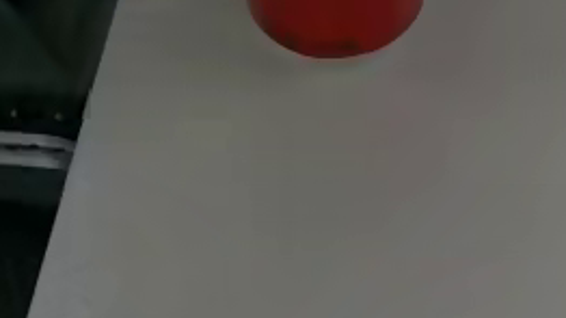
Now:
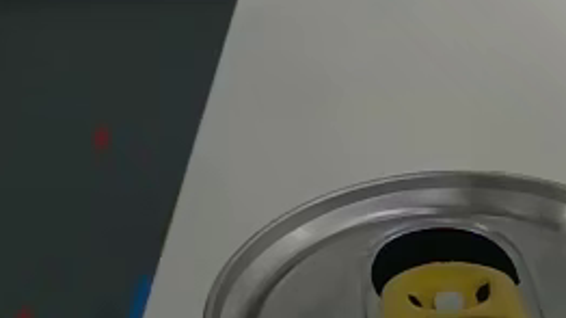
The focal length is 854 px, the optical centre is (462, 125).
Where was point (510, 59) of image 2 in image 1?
out of view
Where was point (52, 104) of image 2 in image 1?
out of view
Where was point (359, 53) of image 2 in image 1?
out of view
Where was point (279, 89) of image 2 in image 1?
out of view
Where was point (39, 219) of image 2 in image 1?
out of view
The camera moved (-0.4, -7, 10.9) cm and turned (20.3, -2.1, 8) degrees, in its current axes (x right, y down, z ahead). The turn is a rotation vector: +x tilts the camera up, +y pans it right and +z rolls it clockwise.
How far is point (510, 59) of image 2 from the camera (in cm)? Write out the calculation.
Match in image 1: out of view, so can't triangulate
Estimated depth ~ 42.9 cm
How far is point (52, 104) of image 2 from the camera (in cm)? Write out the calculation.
Match in image 1: out of view, so can't triangulate
Estimated depth ~ 174.6 cm
